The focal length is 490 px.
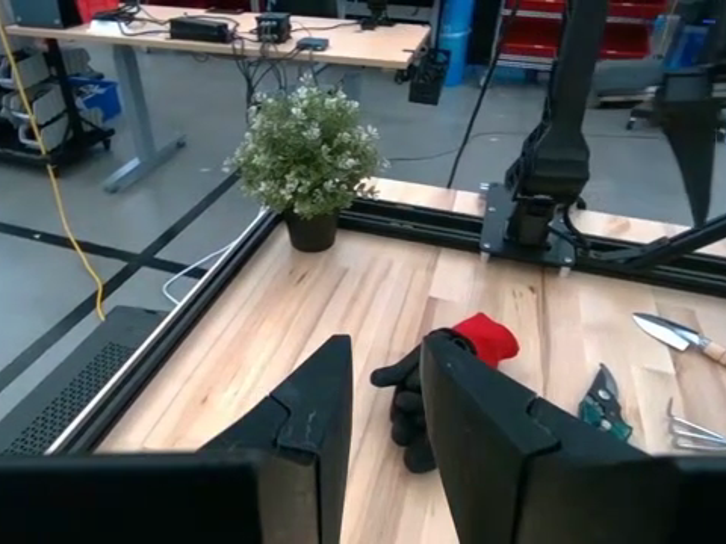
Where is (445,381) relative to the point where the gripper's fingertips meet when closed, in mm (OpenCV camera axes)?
(8, -1, -25)

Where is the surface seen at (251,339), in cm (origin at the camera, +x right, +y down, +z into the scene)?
(-12.7, 7.6, 55.2)

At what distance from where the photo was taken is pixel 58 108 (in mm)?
2609

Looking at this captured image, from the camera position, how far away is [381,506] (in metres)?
0.402

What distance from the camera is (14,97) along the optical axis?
2455 millimetres

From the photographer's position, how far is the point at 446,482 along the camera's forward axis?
0.088m

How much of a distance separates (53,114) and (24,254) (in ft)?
3.102

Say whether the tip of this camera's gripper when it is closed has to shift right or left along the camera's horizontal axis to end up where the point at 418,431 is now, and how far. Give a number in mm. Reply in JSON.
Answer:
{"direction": "right", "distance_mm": 43}

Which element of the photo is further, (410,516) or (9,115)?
(9,115)

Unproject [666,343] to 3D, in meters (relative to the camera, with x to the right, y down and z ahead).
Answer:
(0.349, 0.083, 0.573)

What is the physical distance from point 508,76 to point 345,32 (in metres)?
2.553

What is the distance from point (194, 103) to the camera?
3678 millimetres

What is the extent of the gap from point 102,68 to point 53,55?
1039 millimetres

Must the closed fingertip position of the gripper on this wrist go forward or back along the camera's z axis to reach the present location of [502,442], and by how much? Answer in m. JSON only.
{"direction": "back", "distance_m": 0.047}

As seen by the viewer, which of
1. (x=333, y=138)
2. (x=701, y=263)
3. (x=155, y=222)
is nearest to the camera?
(x=333, y=138)

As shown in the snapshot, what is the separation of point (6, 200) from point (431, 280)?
8.776 feet

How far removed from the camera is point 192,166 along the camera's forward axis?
2.850 meters

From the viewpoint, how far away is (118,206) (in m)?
2.467

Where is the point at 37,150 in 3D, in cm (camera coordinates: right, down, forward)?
(-179.6, -67.1, 261.1)

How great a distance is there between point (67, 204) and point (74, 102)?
681 mm

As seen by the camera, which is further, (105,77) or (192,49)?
(105,77)

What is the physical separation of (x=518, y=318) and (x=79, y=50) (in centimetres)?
305.6

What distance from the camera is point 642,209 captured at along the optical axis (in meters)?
2.635

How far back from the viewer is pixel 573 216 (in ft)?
2.622

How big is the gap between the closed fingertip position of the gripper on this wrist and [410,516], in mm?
339

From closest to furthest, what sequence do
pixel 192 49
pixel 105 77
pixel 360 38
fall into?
pixel 192 49 < pixel 360 38 < pixel 105 77

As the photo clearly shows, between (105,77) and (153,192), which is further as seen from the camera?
(105,77)
